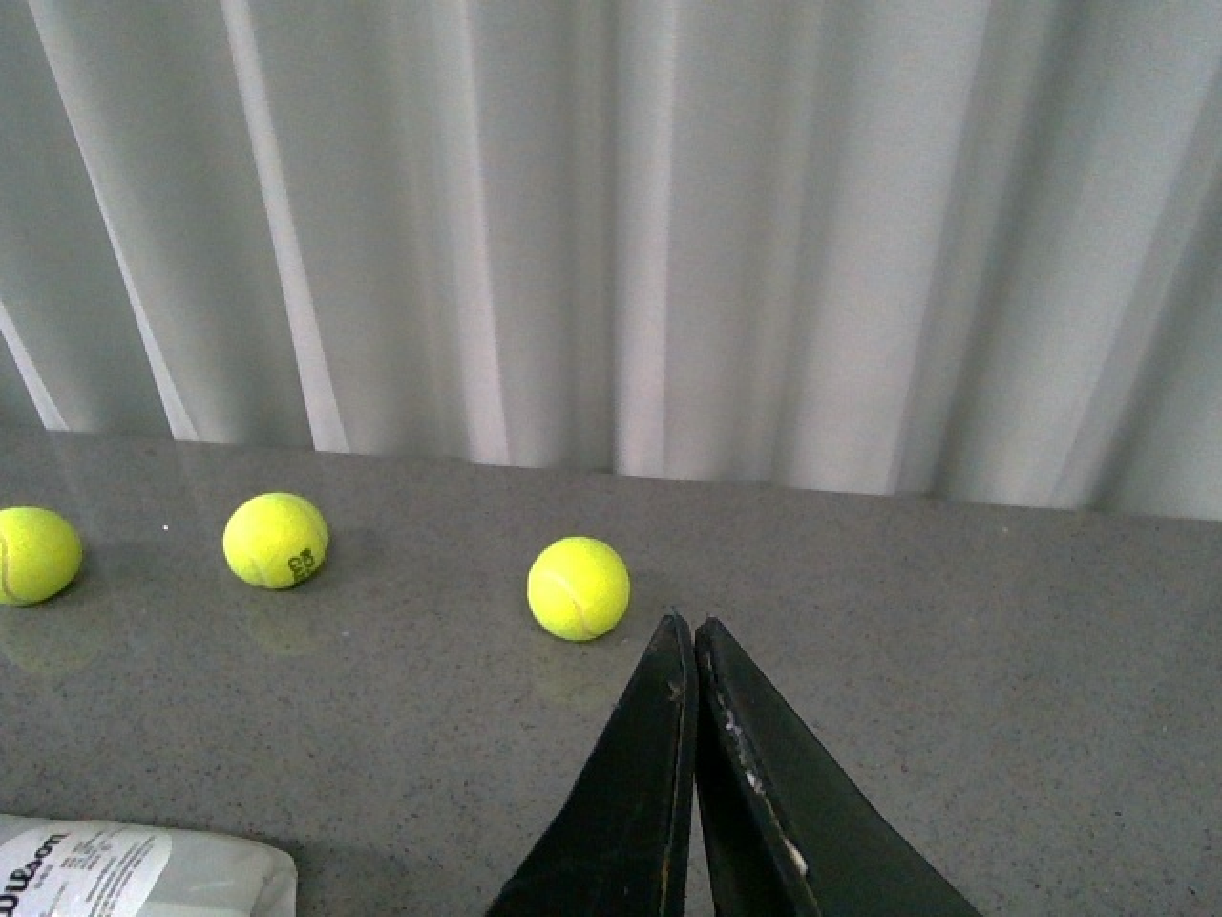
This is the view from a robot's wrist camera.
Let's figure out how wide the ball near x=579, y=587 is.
Maybe 67 mm.
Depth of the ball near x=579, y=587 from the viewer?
488 mm or so.
